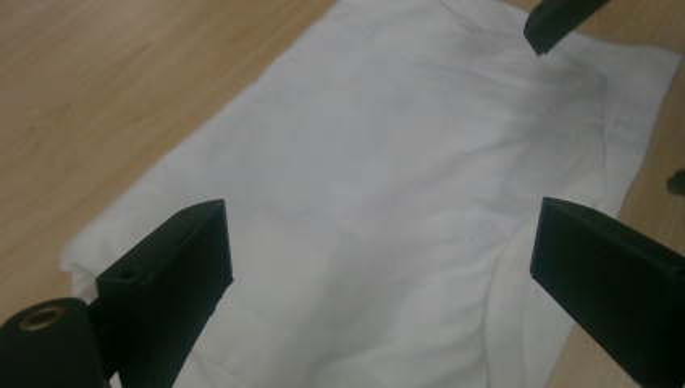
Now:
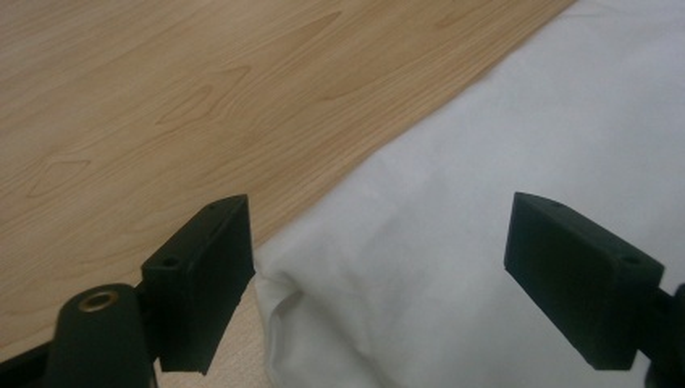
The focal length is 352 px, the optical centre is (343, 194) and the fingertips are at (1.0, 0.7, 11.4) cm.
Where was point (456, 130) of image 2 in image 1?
[233, 126]
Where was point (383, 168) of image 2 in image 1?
[167, 169]
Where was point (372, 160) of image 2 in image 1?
[159, 165]
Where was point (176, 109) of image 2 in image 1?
[3, 152]
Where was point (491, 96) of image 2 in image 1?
[263, 93]
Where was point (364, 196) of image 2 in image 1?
[151, 193]
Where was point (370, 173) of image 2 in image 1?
[156, 175]
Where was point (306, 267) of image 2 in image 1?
[99, 261]
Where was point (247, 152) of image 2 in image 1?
[69, 178]
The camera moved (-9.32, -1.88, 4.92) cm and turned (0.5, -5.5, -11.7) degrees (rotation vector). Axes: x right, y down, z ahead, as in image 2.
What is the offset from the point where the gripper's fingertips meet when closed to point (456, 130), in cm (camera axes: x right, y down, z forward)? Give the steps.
Match in image 1: (233, 126)
Lens distortion: small
With the camera's turn undone = (233, 126) rotated by (-0.5, 5.5, 11.7) degrees = (284, 114)
Shift in x = 284 - 456 = -172 px
Pixels from centre = 284 - 343 = -59 px
Depth = (focal length · move right - pixels from centre · move ahead) / shift = (352 · (-9.32) - (-59) · 4.92) / (-172) = (-3280.64 - (-290.28)) / (-172) = -2990.36 / (-172) = 17.4 cm
Right of the camera = (x - centre x) · depth / focal length = (456 - 343) · 17.4 / 352 = 5.6 cm
Down from the camera = (y - centre y) · depth / focal length = (130 - 194) · 17.4 / 352 = -3.2 cm
Offset = (right, down, depth) - fingertips = (5.6, -3.2, 17.4) - (1.0, 0.7, 11.4) = (4.6, -3.9, 6.0) cm
Between the fingers? no
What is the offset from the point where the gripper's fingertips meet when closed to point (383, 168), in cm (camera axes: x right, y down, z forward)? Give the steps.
Match in image 1: (167, 169)
Lens distortion: small
With the camera's turn undone = (167, 169) rotated by (-0.5, 5.5, 11.7) degrees = (215, 143)
Shift in x = 215 - 383 = -168 px
Pixels from centre = 215 - 343 = -128 px
Depth = (focal length · move right - pixels from centre · move ahead) / shift = (352 · (-9.32) - (-128) · 4.92) / (-168) = (-3280.64 - (-629.76)) / (-168) = -2650.88 / (-168) = 15.8 cm
Right of the camera = (x - centre x) · depth / focal length = (383 - 343) · 15.8 / 352 = 1.8 cm
Down from the camera = (y - centre y) · depth / focal length = (168 - 194) · 15.8 / 352 = -1.2 cm
Offset = (right, down, depth) - fingertips = (1.8, -1.2, 15.8) - (1.0, 0.7, 11.4) = (0.8, -1.9, 4.4) cm
Between the fingers? no
